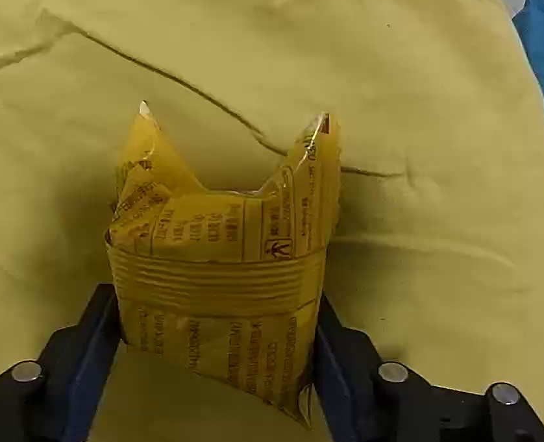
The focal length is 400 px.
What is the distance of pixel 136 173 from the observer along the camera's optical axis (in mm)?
87

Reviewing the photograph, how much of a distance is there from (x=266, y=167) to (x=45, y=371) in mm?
78

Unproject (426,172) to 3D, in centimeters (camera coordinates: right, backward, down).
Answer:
(4.7, -11.4, -1.4)

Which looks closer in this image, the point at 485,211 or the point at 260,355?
the point at 260,355

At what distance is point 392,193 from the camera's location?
0.12 meters

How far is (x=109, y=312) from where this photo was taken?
95 millimetres

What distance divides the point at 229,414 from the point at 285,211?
3.54 inches

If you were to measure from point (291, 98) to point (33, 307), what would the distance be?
0.11m

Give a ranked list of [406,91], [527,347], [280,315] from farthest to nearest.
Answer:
1. [527,347]
2. [406,91]
3. [280,315]

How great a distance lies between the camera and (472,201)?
0.383ft

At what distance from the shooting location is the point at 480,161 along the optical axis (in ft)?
0.38

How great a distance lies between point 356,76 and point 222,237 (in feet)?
0.21

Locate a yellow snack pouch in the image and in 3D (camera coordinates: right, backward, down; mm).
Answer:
(224, 264), at (-9, -81, 9)

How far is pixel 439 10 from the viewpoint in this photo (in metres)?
0.11

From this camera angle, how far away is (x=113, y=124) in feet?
0.36

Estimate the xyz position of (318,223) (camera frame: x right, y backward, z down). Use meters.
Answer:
(0.010, -0.085, 0.001)

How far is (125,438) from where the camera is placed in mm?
136

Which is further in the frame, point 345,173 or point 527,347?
point 527,347
